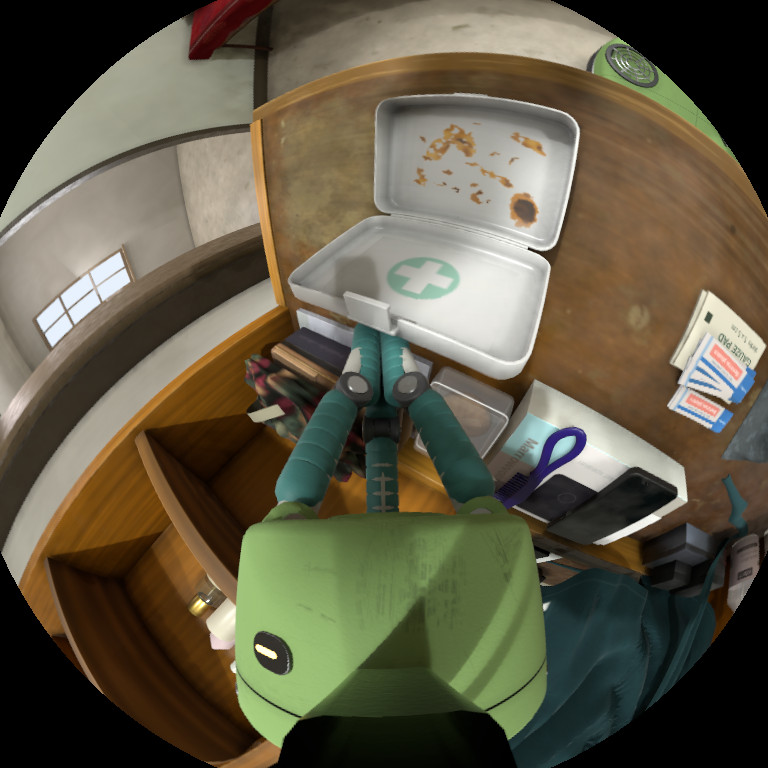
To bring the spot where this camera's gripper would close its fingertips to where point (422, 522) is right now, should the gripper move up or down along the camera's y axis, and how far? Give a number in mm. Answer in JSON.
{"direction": "down", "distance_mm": 41}

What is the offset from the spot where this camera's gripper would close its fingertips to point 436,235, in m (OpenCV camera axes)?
(0.039, -0.085, 0.024)

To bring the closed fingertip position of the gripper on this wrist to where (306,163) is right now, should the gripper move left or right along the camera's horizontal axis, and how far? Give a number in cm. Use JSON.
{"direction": "left", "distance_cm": 7.7}

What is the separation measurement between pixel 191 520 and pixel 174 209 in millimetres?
3285

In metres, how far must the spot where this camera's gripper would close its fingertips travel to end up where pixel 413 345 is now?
0.14

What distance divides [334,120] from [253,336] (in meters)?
0.28

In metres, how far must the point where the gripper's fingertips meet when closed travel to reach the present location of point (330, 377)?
0.15

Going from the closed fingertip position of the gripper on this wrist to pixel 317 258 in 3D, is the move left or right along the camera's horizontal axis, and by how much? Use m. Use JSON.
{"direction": "left", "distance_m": 0.040}

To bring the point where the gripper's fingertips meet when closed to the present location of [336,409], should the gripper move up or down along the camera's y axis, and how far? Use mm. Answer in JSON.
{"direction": "down", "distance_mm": 27}

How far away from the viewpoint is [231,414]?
334 millimetres

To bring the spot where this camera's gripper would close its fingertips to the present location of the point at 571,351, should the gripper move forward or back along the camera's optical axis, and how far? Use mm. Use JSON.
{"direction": "forward", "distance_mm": 36}

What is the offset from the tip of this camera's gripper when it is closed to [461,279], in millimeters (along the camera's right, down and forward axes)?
(46, -40, 1)

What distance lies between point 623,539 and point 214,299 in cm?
136.4

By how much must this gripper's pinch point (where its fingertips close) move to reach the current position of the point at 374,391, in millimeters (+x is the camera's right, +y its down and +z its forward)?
(-2, 22, -32)

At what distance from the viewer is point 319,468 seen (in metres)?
0.07

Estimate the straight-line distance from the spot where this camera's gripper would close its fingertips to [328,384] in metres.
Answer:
0.15

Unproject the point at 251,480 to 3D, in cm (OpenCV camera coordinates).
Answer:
(-21.0, 15.3, 34.2)

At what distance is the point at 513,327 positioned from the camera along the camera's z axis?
4.28 inches

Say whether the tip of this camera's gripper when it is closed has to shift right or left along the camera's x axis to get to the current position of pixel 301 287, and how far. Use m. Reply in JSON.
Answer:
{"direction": "left", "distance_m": 0.042}

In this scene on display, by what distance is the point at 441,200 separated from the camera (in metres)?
0.15
